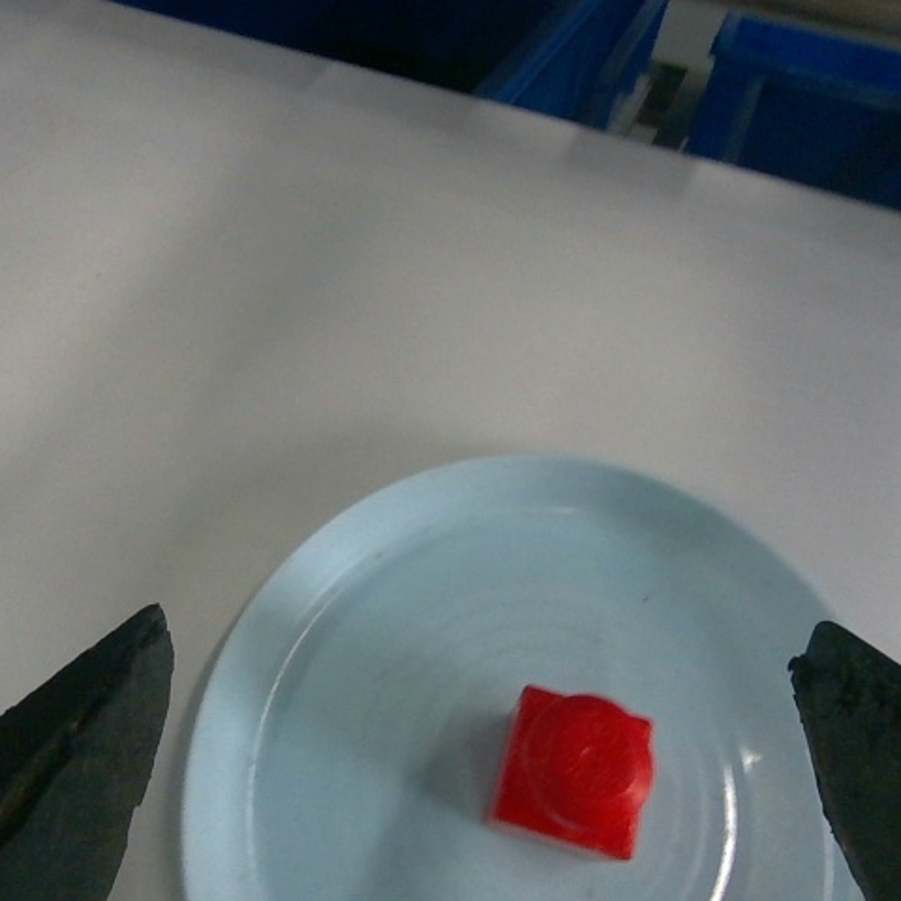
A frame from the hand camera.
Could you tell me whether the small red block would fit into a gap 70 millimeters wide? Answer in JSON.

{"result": true}

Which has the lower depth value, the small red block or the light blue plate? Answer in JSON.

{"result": "small red block"}

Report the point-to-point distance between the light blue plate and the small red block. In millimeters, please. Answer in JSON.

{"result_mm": 72}

